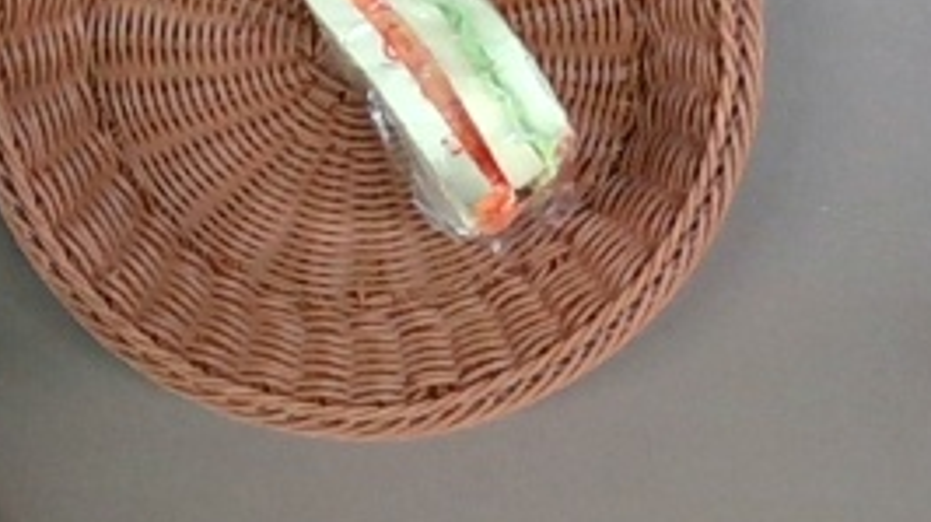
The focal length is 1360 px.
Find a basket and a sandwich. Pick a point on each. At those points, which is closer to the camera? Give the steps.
Basket: pixel (190, 169), depth ≈ 54.9 cm
Sandwich: pixel (460, 96), depth ≈ 44.6 cm
Comparison: 44.6 < 54.9
Closer: sandwich
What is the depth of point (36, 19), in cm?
51.7
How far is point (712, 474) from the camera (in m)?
0.59
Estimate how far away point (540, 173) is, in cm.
43.9
